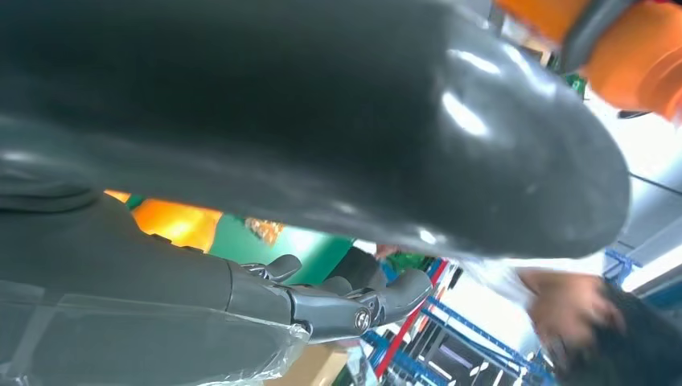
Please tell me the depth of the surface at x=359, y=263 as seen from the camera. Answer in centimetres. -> 89.9
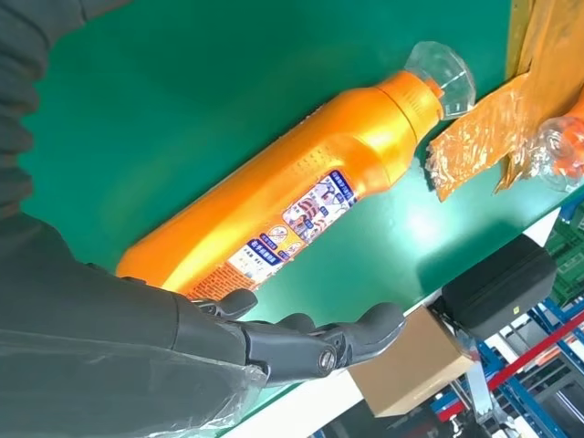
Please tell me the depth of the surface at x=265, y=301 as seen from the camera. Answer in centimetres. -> 47.5
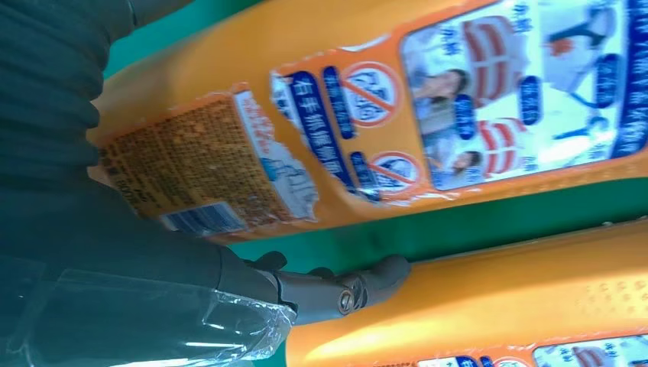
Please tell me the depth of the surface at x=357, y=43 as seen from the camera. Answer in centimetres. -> 8.6
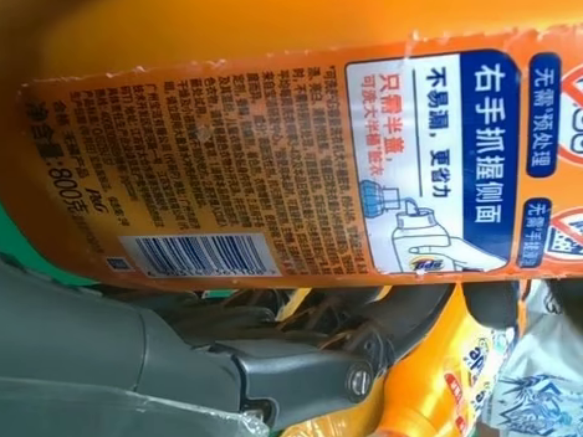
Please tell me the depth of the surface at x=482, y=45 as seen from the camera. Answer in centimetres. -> 8.3
